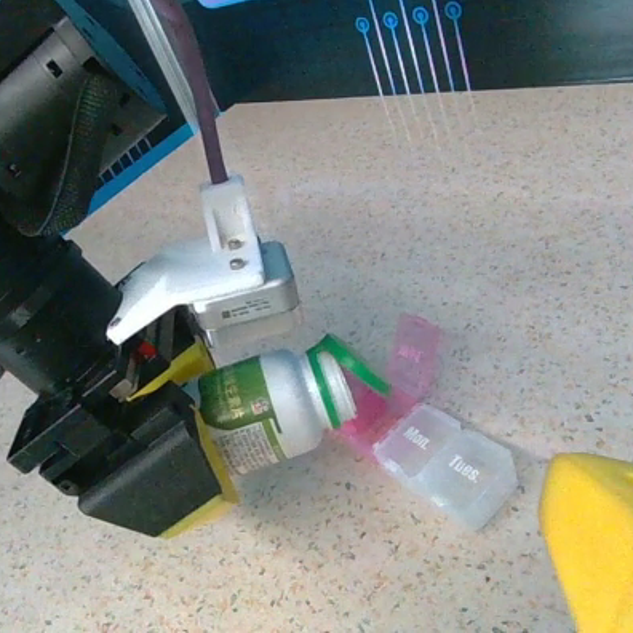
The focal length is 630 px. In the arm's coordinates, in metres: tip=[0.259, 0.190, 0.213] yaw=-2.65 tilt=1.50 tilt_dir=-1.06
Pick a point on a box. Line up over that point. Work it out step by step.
Box: pixel (445, 465)
Spot straight below the gripper: below the image
Error right in the image ≈ 0.027 m
Error up in the image ≈ 0.137 m
Image right, in the arm's axes = (cos(yaw), sin(yaw)) = (cos(-2.65), sin(-2.65)) = (-0.882, -0.472)
Image up, in the arm's axes = (-sin(yaw), cos(yaw)) = (0.472, -0.882)
Move = error right · image right + error up · image up = 0.027 · (-0.882, -0.472) + 0.137 · (0.472, -0.882) = (0.041, -0.134) m
Goal = tip + move = (0.259, 0.190) + (0.041, -0.134) = (0.300, 0.056) m
Length of the move = √(0.041² + (-0.134)²) = 0.140 m
Lined up before moving (within 0.02 m)? 0.140 ≥ 0.02, so no
